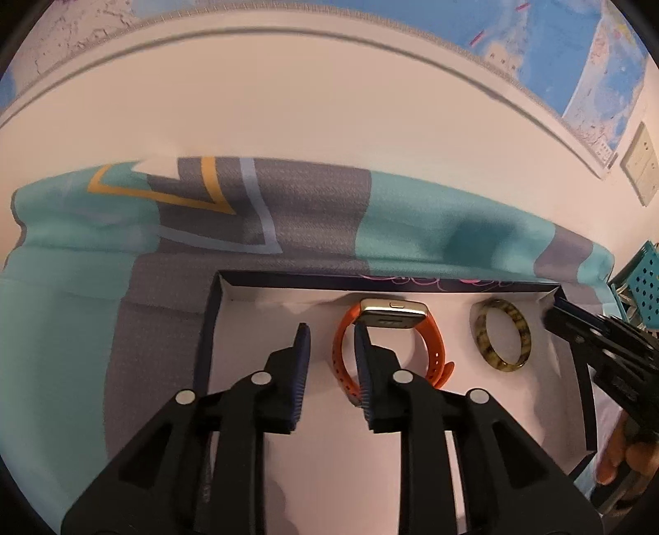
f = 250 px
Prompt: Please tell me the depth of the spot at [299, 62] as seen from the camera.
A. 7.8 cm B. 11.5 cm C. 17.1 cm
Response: B

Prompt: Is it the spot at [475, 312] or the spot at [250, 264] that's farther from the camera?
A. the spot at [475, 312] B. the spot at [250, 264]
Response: A

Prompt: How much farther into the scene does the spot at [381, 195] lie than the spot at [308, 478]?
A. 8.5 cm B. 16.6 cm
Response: A

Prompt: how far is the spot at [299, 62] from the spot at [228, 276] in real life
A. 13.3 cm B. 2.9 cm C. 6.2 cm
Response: A

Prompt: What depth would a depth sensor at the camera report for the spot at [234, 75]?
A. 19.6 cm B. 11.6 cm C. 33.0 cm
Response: B

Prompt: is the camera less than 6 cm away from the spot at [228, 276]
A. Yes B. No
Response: B

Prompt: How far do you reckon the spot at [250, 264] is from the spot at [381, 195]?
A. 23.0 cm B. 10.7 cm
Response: B

